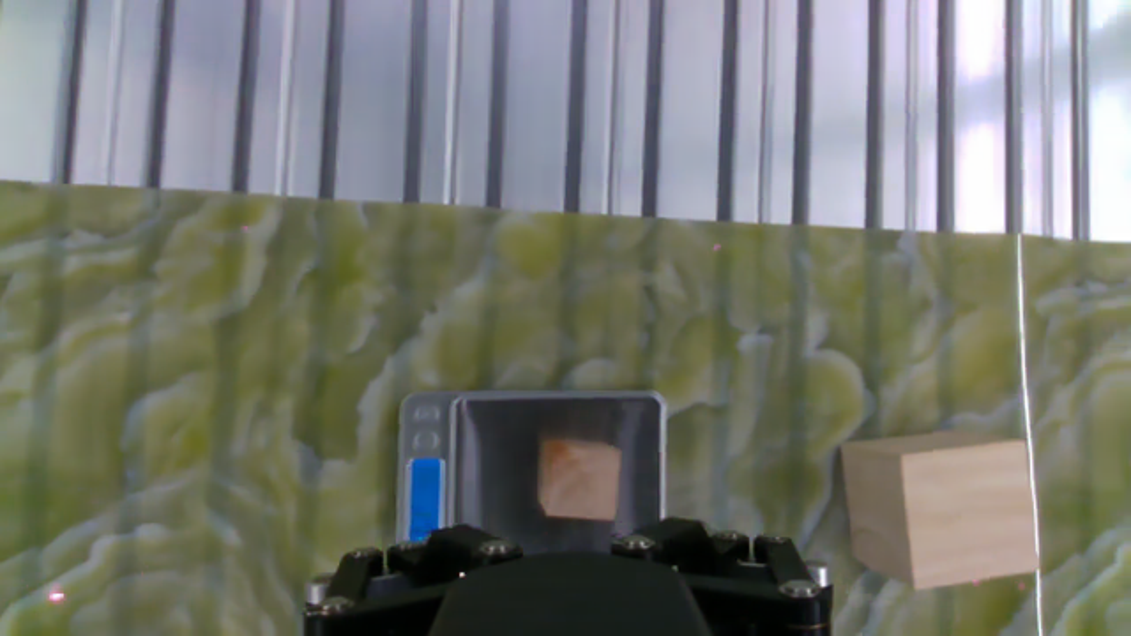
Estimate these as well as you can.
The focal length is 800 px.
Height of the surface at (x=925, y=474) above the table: 6 cm
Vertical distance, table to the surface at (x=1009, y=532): 6 cm
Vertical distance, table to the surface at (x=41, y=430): 0 cm
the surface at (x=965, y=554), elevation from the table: 6 cm
